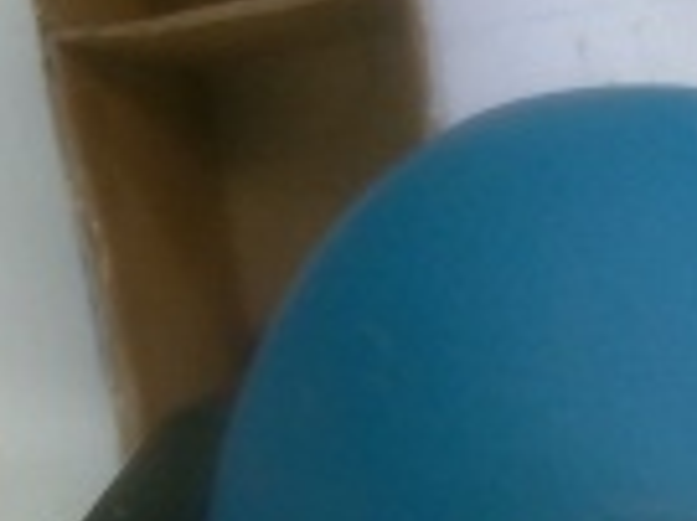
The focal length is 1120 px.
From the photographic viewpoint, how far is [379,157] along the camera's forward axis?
0.464 metres

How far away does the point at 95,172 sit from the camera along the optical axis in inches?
12.72

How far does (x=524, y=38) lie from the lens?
45.6cm

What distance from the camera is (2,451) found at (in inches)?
19.80

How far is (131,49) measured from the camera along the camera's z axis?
13.14 inches

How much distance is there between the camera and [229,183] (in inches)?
18.63

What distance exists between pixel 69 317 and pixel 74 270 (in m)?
0.020

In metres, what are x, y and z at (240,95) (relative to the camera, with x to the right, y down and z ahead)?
(-0.042, -0.065, 0.469)

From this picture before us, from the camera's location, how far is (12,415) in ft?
1.641

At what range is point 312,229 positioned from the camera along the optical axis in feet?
1.543

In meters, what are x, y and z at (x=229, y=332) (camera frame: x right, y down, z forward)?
(-0.045, 0.029, 0.443)

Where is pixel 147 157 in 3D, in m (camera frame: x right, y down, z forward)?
(-0.063, -0.032, 0.374)

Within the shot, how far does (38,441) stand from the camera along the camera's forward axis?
50.0 cm
